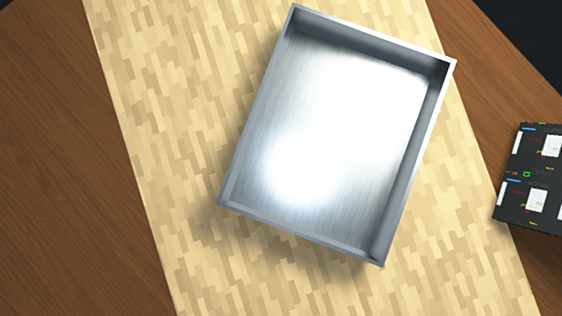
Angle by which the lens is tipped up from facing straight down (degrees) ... 4
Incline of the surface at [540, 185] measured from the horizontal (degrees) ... 51
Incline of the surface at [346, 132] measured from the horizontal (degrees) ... 0
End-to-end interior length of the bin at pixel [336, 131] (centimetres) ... 23.4
